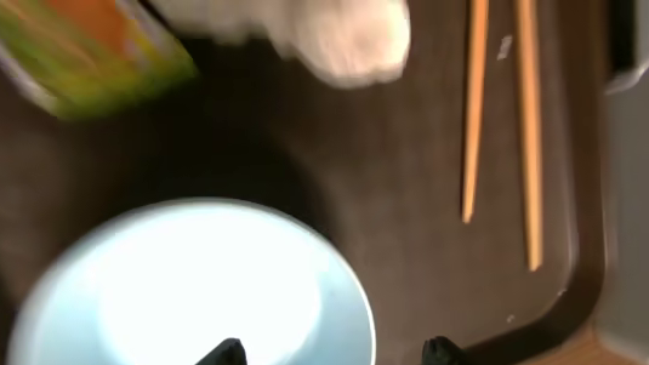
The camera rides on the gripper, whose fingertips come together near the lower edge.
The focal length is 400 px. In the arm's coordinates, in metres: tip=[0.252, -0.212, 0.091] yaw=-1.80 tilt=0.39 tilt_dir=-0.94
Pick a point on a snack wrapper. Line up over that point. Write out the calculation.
Snack wrapper: at (79, 49)
Where the gripper would land: (279, 263)
Error right in the picture ≈ -0.074 m
Error up in the picture ≈ 0.087 m
Picture right, in the arm's axes = (cos(yaw), sin(yaw)) = (cos(-1.80), sin(-1.80)) = (-0.227, -0.974)
Picture up, in the arm's axes = (-sin(yaw), cos(yaw)) = (0.974, -0.227)
Move = error right × picture right + error up × picture up = -0.074 × (-0.227, -0.974) + 0.087 × (0.974, -0.227) = (0.102, 0.052) m
New position = tip + move = (0.252, -0.212) + (0.102, 0.052) = (0.354, -0.160) m
Distance to move = √(0.102² + 0.052²) = 0.114 m
Already lined up (within 0.02 m)? 0.114 ≥ 0.02, so no
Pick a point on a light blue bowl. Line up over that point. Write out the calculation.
Light blue bowl: at (183, 302)
Where the gripper would land: (279, 263)
Error right in the picture ≈ -0.042 m
Error up in the picture ≈ -0.017 m
Picture right, in the arm's axes = (cos(yaw), sin(yaw)) = (cos(-1.80), sin(-1.80)) = (-0.227, -0.974)
Picture up, in the arm's axes = (-sin(yaw), cos(yaw)) = (0.974, -0.227)
Move = error right × picture right + error up × picture up = -0.042 × (-0.227, -0.974) + (-0.017) × (0.974, -0.227) = (-0.007, 0.045) m
New position = tip + move = (0.252, -0.212) + (-0.007, 0.045) = (0.245, -0.167) m
Distance to move = √((-0.007)² + 0.045²) = 0.046 m
Already lined up (within 0.02 m)? 0.046 ≥ 0.02, so no
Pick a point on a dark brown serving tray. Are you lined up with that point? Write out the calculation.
Dark brown serving tray: at (413, 182)
Where the gripper would land: (279, 263)
Error right in the picture ≈ 0.068 m
Error up in the picture ≈ 0.035 m
Picture right, in the arm's axes = (cos(yaw), sin(yaw)) = (cos(-1.80), sin(-1.80)) = (-0.227, -0.974)
Picture up, in the arm's axes = (-sin(yaw), cos(yaw)) = (0.974, -0.227)
Move = error right × picture right + error up × picture up = 0.068 × (-0.227, -0.974) + 0.035 × (0.974, -0.227) = (0.019, -0.074) m
New position = tip + move = (0.252, -0.212) + (0.019, -0.074) = (0.271, -0.286) m
Distance to move = √(0.019² + (-0.074)²) = 0.076 m
Lined up (within 0.02 m)? 0.076 ≥ 0.02, so no
